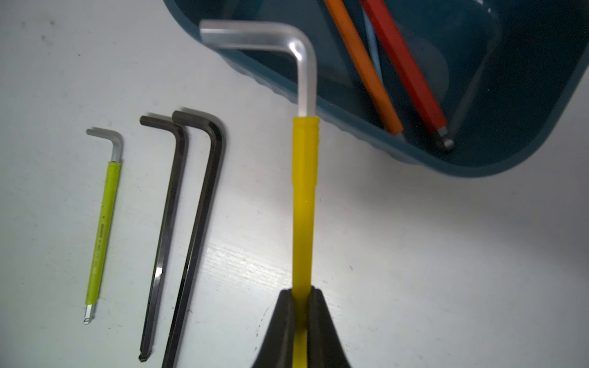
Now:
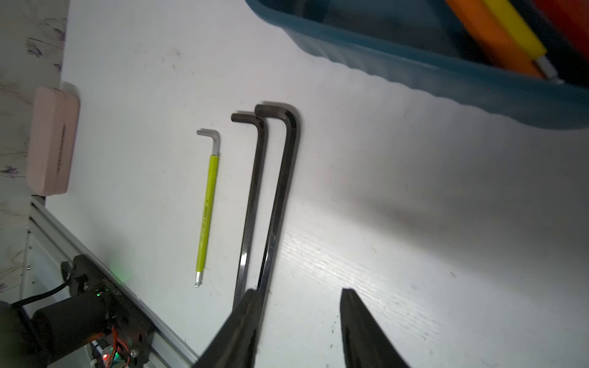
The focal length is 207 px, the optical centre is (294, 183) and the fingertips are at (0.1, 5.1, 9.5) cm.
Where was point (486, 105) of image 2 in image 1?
[371, 143]
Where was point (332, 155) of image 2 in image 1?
[257, 170]
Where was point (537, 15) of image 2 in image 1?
[401, 86]
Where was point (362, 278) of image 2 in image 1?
[283, 281]
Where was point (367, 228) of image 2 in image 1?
[289, 236]
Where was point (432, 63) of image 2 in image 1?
[335, 113]
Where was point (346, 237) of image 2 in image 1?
[270, 246]
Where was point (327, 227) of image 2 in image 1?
[252, 238]
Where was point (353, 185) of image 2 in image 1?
[278, 199]
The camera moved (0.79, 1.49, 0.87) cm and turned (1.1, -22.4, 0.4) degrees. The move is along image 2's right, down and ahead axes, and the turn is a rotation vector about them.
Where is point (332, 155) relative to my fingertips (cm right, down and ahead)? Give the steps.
Match in image 1: (257, 170)
Lens distortion: small
Without the rotation = (257, 170) rotated by (-1.1, 22.4, -0.4) degrees = (339, 174)
Shift in y = 174 − 155 = 19 px
Pixels from centre = 174 − 183 = -9 px
Depth = (focal length × move down − pixels from centre × move ahead) ÷ shift = (207 × 1.49 − (-9) × 0.87) ÷ 19 = (308.43 − (-7.83)) ÷ 19 = 316.26 ÷ 19 = 16.6 cm
Right of the camera ≈ 3.0 cm
Down from the camera ≈ -2.1 cm
From the fingertips = (right, down, depth) − fingertips = (3.0, -2.1, 16.6) − (0.1, 5.1, 9.5) = (2.9, -7.2, 7.1) cm
Is that point where the fingertips would close? no
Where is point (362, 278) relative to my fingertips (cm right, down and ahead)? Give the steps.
Match in image 1: (283, 281)
Lens distortion: small, but non-square pixels can throw off triangulation
Estimated depth ≈ 16.5 cm
Right of the camera ≈ 5.4 cm
Down from the camera ≈ 7.1 cm
From the fingertips = (right, down, depth) − fingertips = (5.4, 7.1, 16.5) − (0.1, 5.1, 9.5) = (5.3, 2.0, 7.0) cm
Is that point where the fingertips would close? no
